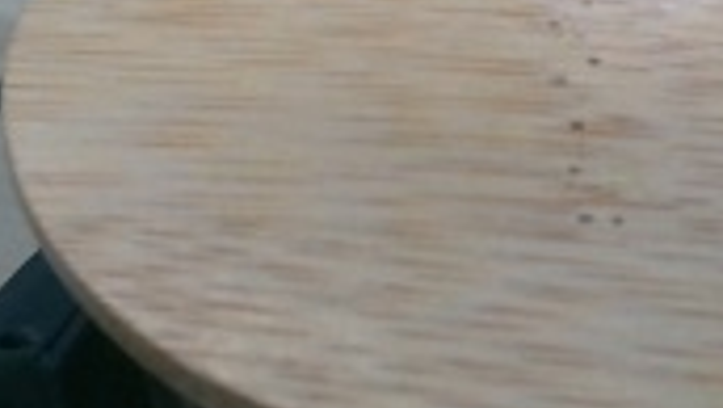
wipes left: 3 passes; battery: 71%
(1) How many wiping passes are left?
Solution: 3 passes
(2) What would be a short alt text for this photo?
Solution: Blurry close-up of a pale wooden surface with small dark specks
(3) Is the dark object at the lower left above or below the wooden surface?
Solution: below
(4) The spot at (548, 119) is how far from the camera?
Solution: The distance between the lens and the spot at (548, 119) is 0.063 m.
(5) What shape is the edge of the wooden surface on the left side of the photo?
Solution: curved, like part of a circle
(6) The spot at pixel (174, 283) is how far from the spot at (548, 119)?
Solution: The distance of the spot at (548, 119) from the spot at pixel (174, 283) is about 0.027 m.
